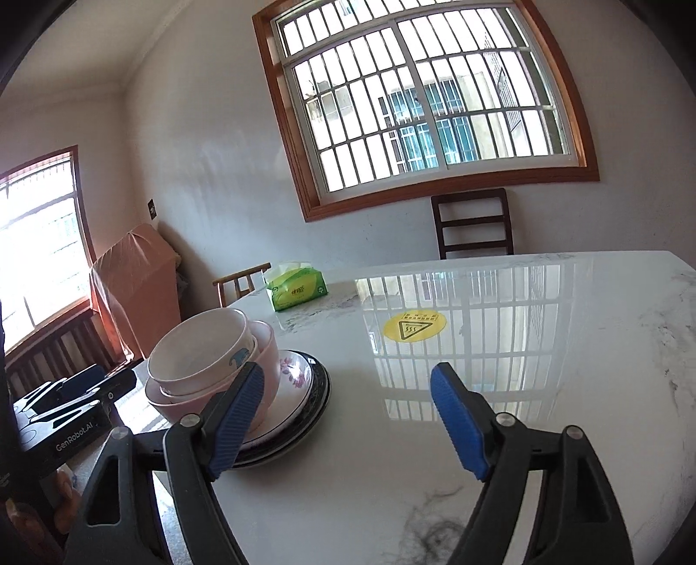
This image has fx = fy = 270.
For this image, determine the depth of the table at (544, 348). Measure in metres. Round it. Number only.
0.25
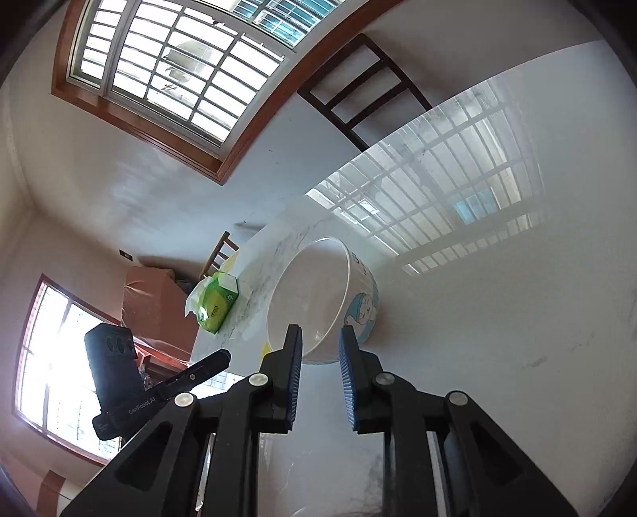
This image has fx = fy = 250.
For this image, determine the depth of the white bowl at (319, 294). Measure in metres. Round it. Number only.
0.25
